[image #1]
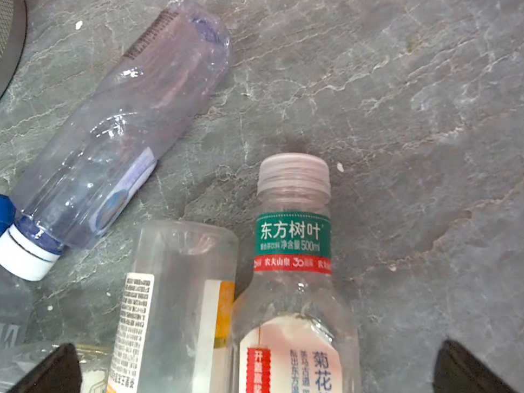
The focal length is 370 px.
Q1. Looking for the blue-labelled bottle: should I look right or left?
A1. left

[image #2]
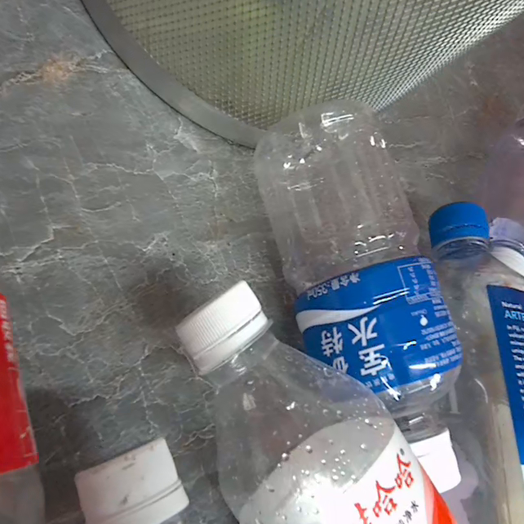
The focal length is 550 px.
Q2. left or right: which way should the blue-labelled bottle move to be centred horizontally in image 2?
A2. left

